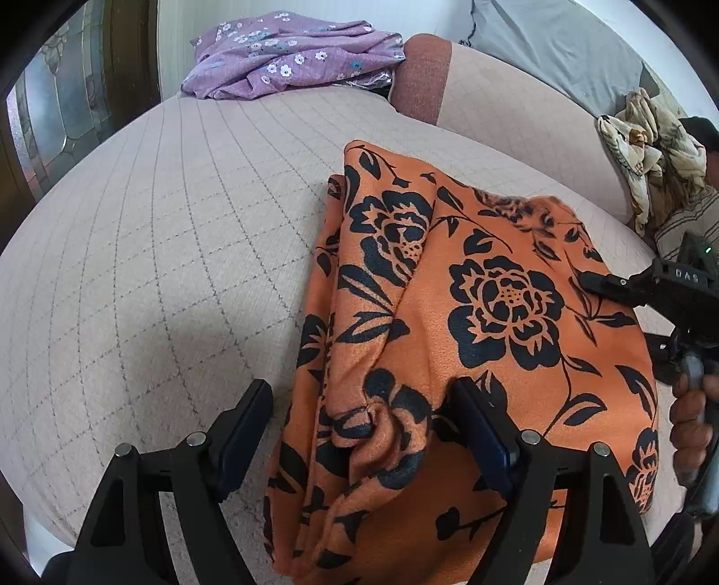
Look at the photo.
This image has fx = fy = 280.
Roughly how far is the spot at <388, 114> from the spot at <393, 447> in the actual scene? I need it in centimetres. 50.3 centimetres.
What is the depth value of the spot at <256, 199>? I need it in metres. 0.207 metres.
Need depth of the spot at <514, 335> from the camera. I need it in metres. 0.114 metres.
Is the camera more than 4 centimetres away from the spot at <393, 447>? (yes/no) Yes.
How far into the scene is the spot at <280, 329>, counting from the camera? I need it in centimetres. 14.8 centimetres.
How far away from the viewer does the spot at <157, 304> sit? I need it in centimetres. 14.1 centimetres.
